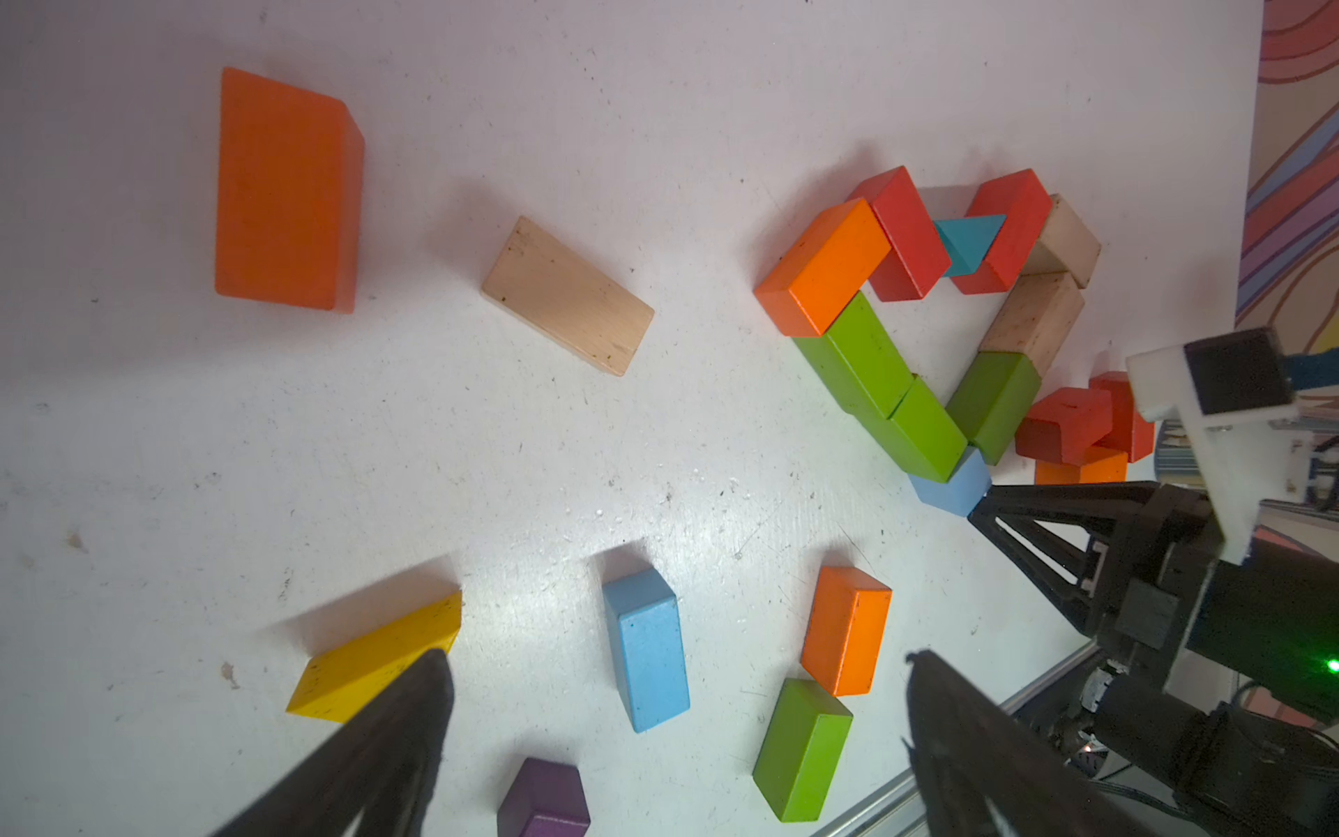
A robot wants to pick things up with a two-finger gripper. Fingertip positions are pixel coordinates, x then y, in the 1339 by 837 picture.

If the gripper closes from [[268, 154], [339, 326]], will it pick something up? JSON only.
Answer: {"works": false, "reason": "finger_hits_object"}

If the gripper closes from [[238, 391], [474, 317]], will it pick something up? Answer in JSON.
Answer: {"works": false, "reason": "slips"}

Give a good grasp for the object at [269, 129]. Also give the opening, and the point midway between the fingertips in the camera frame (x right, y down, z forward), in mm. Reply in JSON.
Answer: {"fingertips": [[204, 191], [395, 232]], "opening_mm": 53, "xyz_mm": [-124, -62, 158]}

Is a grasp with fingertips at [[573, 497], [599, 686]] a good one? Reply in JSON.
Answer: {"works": false, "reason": "finger_hits_object"}

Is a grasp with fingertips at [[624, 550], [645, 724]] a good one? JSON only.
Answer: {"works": true}

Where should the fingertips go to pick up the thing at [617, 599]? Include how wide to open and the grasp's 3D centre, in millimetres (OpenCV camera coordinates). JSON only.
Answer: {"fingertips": [[589, 658], [686, 619]], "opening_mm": 50, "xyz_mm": [-16, 104, 229]}

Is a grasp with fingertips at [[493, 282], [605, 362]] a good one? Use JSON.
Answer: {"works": false, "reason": "too_narrow"}

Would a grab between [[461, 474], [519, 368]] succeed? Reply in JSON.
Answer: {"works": false, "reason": "misses"}

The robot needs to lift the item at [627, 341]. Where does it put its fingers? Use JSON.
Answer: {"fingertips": [[533, 364], [594, 248]]}

